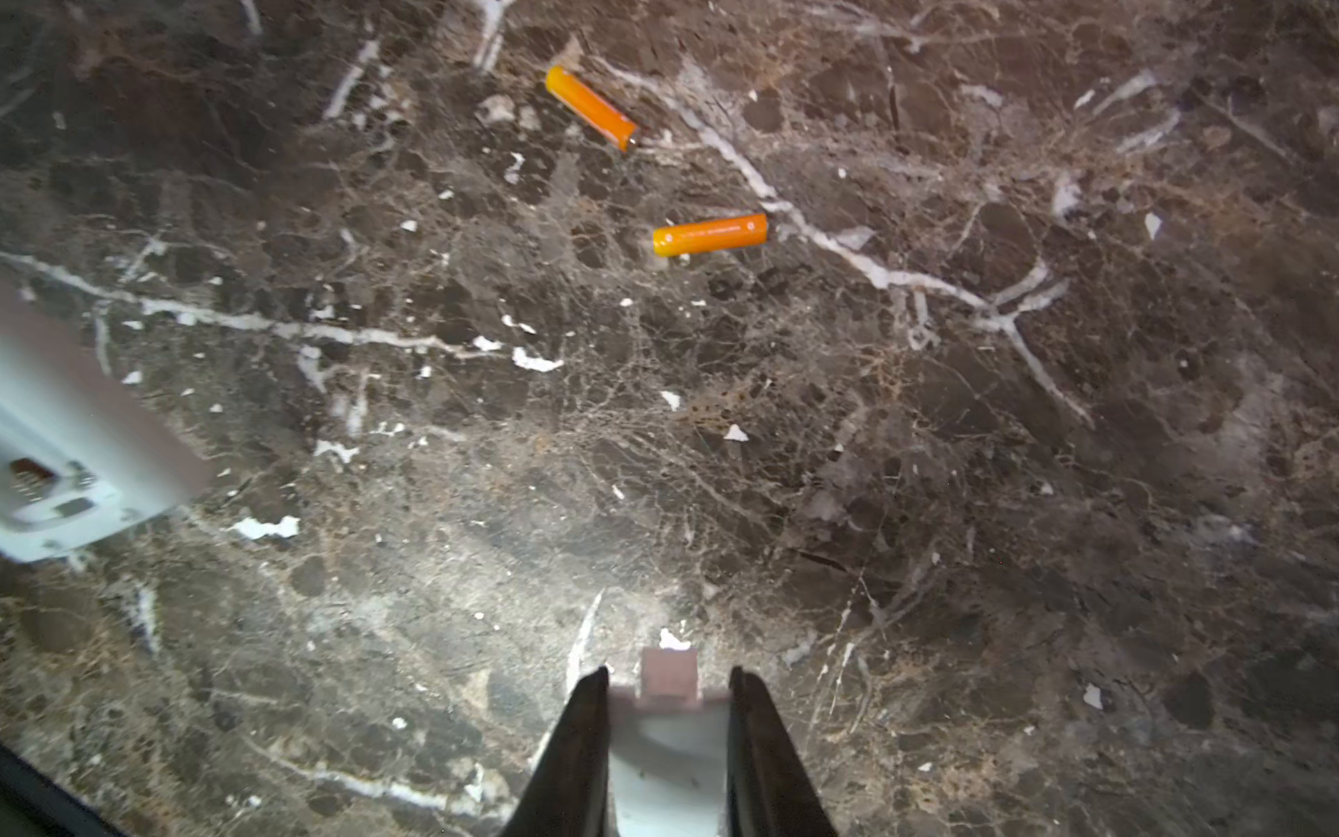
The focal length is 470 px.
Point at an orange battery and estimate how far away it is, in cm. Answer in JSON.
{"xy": [565, 85], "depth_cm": 18.7}
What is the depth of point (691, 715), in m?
0.090
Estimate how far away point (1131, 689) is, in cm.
16.2
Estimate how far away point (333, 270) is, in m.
0.205
